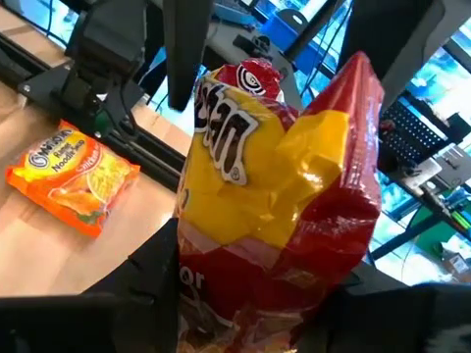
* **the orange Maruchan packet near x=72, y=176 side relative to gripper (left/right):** left
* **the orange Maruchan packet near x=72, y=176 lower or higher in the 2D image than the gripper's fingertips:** higher
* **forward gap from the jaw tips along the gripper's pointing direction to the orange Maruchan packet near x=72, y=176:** 22.4 centimetres
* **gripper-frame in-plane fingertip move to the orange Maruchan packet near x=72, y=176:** 14.9 centimetres to the left / 6.3 centimetres down
